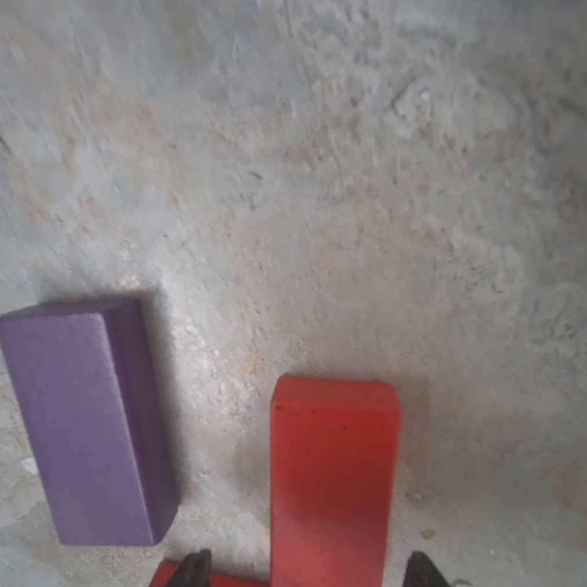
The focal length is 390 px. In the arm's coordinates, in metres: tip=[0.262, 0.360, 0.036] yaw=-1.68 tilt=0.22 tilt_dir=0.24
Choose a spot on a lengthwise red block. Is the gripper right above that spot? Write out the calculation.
Lengthwise red block: at (329, 462)
Spot straight below the gripper: (309, 548)
Error right in the picture ≈ 0.005 m
Error up in the picture ≈ 0.025 m
Picture right, in the arm's axes = (cos(yaw), sin(yaw)) = (cos(-1.68), sin(-1.68)) = (-0.109, -0.994)
Picture up, in the arm's axes = (-sin(yaw), cos(yaw)) = (0.994, -0.109)
Move = error right · picture right + error up · picture up = 0.005 · (-0.109, -0.994) + 0.025 · (0.994, -0.109) = (0.024, -0.008) m
Goal = tip + move = (0.262, 0.360) + (0.024, -0.008) = (0.286, 0.352) m
Length of the move = √(0.024² + (-0.008)²) = 0.025 m
Lined up (within 0.02 m)? 0.025 ≥ 0.02, so no
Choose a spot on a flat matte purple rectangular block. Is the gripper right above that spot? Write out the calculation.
Flat matte purple rectangular block: at (88, 425)
Spot straight below the gripper: (309, 548)
Error right in the picture ≈ -0.057 m
Error up in the picture ≈ 0.029 m
Picture right, in the arm's axes = (cos(yaw), sin(yaw)) = (cos(-1.68), sin(-1.68)) = (-0.109, -0.994)
Picture up, in the arm's axes = (-sin(yaw), cos(yaw)) = (0.994, -0.109)
Move = error right · picture right + error up · picture up = -0.057 · (-0.109, -0.994) + 0.029 · (0.994, -0.109) = (0.035, 0.053) m
Goal = tip + move = (0.262, 0.360) + (0.035, 0.053) = (0.297, 0.413) m
Length of the move = √(0.035² + 0.053²) = 0.064 m
Lined up (within 0.02 m)? 0.064 ≥ 0.02, so no
